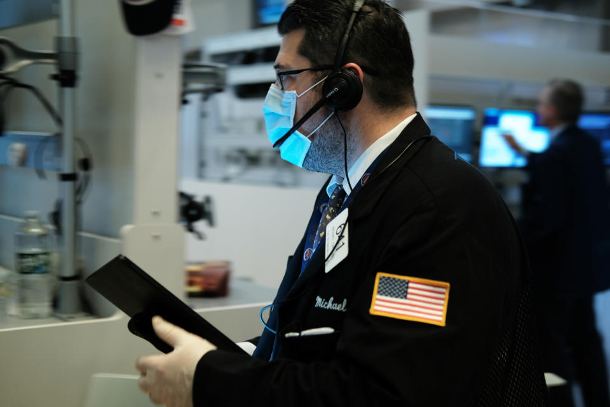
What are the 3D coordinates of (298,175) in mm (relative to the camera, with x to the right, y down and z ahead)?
(-44, -187, 4254)

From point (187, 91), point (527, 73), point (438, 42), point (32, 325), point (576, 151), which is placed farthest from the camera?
point (527, 73)

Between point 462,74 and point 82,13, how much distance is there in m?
2.87

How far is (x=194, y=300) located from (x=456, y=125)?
115 inches

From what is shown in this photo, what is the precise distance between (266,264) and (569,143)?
195 centimetres

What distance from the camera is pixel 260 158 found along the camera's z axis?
4684mm

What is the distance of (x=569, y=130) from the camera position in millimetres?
3236

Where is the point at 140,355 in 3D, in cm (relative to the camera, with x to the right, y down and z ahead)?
(-48, 44, 187)

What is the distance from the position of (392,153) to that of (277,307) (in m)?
0.34

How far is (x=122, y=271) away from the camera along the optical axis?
1075mm

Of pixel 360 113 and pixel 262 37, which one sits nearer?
pixel 360 113

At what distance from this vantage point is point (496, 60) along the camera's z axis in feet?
14.9

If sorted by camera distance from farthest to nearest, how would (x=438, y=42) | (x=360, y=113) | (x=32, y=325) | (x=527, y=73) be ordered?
(x=527, y=73), (x=438, y=42), (x=32, y=325), (x=360, y=113)

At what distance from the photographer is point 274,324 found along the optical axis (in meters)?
1.23

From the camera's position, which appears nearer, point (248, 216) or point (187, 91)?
point (187, 91)

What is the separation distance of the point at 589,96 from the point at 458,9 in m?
1.41

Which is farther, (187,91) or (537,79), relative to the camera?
(537,79)

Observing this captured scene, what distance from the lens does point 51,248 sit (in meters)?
1.97

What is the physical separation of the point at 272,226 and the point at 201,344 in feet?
10.1

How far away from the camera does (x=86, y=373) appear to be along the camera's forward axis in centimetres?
177

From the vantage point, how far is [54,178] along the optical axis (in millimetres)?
2312

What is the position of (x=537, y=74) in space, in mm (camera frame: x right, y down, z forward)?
(1758, -979, 4879)

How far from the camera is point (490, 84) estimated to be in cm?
479
